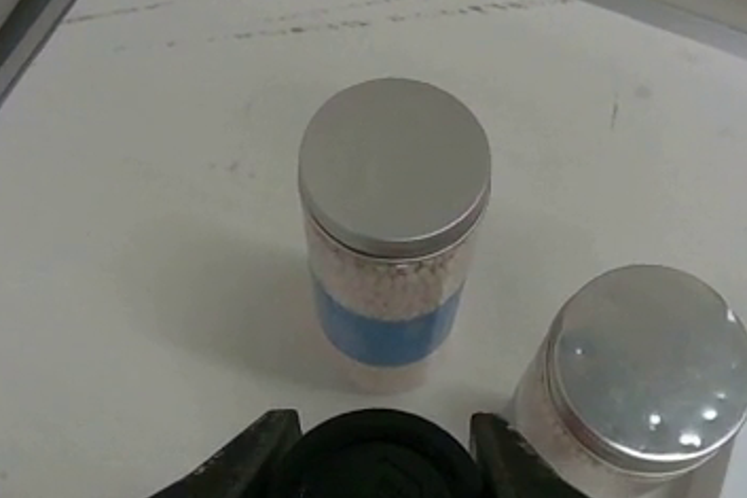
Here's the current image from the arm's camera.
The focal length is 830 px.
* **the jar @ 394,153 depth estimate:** 25 centimeters
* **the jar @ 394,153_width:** 5 centimeters
